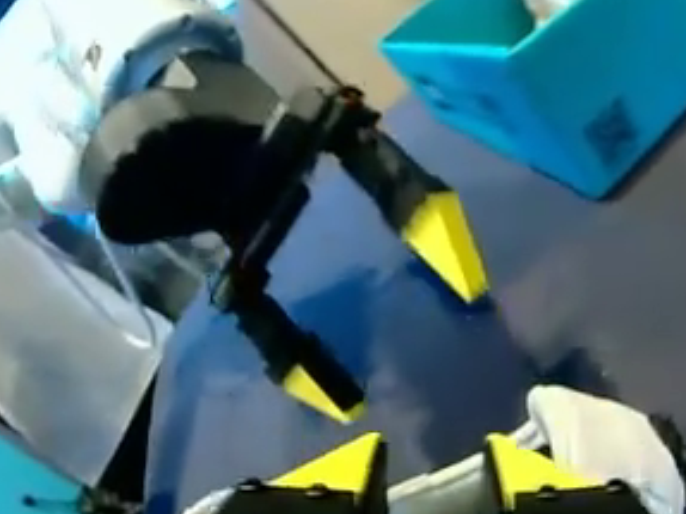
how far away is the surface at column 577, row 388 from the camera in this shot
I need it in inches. Maybe 10.6 in.
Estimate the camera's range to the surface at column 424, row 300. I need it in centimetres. The depth is 44.0 cm.
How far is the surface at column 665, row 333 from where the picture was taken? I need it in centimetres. Somewhere near 24.3 cm.
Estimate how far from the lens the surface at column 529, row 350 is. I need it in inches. It's about 12.4 in away.
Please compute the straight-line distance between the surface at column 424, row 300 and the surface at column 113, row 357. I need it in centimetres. Around 73.7 cm, point to point.
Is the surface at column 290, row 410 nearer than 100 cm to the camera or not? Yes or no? yes
